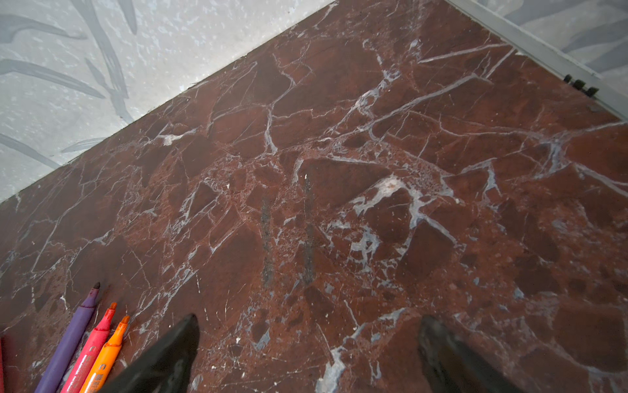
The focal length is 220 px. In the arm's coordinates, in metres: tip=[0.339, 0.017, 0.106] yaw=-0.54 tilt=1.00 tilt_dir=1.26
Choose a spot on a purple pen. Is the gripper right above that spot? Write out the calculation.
Purple pen: pixel (55, 370)
Spot straight below the gripper: (345, 323)
Error right in the picture ~ -0.315 m
Error up in the picture ~ -0.038 m
Picture right, in the arm's axes = (cos(yaw), sin(yaw)) = (cos(-0.54), sin(-0.54)) = (0.858, -0.514)
Picture up, in the arm's axes = (-sin(yaw), cos(yaw)) = (0.514, 0.858)
Move = error right * picture right + error up * picture up = -0.315 * (0.858, -0.514) + (-0.038) * (0.514, 0.858) = (-0.290, 0.129) m
New position = tip + move = (0.339, 0.017) + (-0.290, 0.129) = (0.049, 0.146) m
Distance to move = sqrt((-0.290)**2 + 0.129**2) = 0.317 m
Lined up (within 0.02 m)? 0.317 >= 0.02, so no
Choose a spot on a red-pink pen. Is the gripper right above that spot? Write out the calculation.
Red-pink pen: pixel (99, 334)
Spot straight below the gripper: (345, 323)
Error right in the picture ~ -0.263 m
Error up in the picture ~ -0.007 m
Picture right, in the arm's axes = (cos(yaw), sin(yaw)) = (cos(-0.54), sin(-0.54)) = (0.858, -0.514)
Picture up, in the arm's axes = (-sin(yaw), cos(yaw)) = (0.514, 0.858)
Move = error right * picture right + error up * picture up = -0.263 * (0.858, -0.514) + (-0.007) * (0.514, 0.858) = (-0.229, 0.129) m
New position = tip + move = (0.339, 0.017) + (-0.229, 0.129) = (0.110, 0.146) m
Distance to move = sqrt((-0.229)**2 + 0.129**2) = 0.263 m
Lined up (within 0.02 m)? 0.263 >= 0.02, so no
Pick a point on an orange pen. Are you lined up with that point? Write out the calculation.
Orange pen: pixel (110, 351)
Spot straight below the gripper: (345, 323)
Error right in the picture ~ -0.242 m
Error up in the picture ~ -0.020 m
Picture right, in the arm's axes = (cos(yaw), sin(yaw)) = (cos(-0.54), sin(-0.54)) = (0.858, -0.514)
Picture up, in the arm's axes = (-sin(yaw), cos(yaw)) = (0.514, 0.858)
Move = error right * picture right + error up * picture up = -0.242 * (0.858, -0.514) + (-0.020) * (0.514, 0.858) = (-0.218, 0.107) m
New position = tip + move = (0.339, 0.017) + (-0.218, 0.107) = (0.121, 0.124) m
Distance to move = sqrt((-0.218)**2 + 0.107**2) = 0.243 m
Lined up (within 0.02 m)? 0.243 >= 0.02, so no
